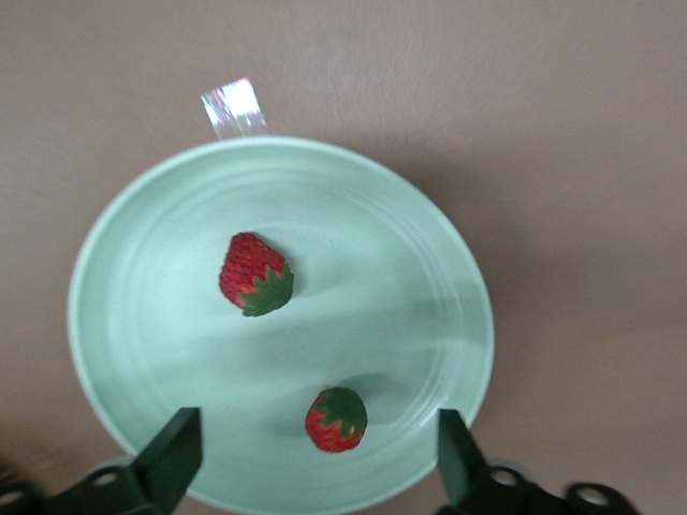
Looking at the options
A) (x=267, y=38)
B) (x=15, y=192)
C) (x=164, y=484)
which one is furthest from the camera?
(x=15, y=192)

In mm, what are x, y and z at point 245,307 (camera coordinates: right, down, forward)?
(-45, 20, 182)

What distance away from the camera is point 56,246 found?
209 millimetres

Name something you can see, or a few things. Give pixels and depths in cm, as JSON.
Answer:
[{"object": "plate", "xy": [140, 290], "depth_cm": 20.4}]

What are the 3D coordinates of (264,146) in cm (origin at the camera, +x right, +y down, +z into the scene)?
(-3.3, -4.7, 16.9)

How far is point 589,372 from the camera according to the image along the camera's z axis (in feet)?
0.73

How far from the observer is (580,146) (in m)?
0.19

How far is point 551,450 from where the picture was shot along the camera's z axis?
0.778 ft

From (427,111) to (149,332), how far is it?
6.84 inches

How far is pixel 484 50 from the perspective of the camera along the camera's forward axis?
0.18 metres

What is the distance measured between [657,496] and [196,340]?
0.28 meters

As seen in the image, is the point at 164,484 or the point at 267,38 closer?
the point at 164,484

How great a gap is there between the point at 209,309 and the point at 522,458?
19.5cm

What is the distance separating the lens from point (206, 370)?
221 millimetres

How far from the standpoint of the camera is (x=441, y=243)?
0.608 ft

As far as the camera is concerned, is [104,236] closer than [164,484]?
No

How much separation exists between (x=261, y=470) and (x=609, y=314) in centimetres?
20.4

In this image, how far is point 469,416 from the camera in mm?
202
